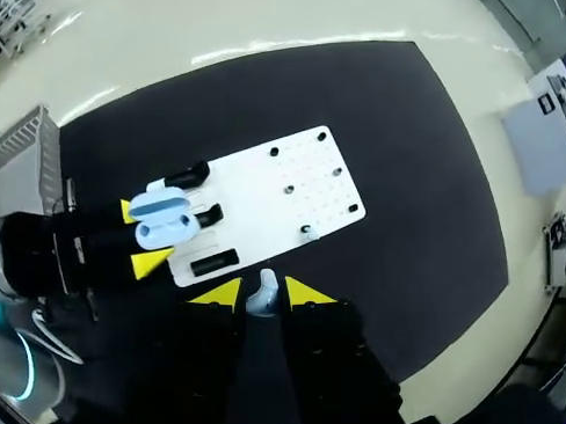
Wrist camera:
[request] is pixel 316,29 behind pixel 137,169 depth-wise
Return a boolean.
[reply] True
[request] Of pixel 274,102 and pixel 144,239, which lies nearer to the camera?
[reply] Looks like pixel 144,239.
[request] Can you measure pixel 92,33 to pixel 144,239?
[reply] Just about 0.610 m.
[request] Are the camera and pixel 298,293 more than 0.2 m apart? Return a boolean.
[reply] False
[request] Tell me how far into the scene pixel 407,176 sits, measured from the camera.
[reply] 0.388 m.
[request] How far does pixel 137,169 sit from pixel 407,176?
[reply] Just about 0.445 m.
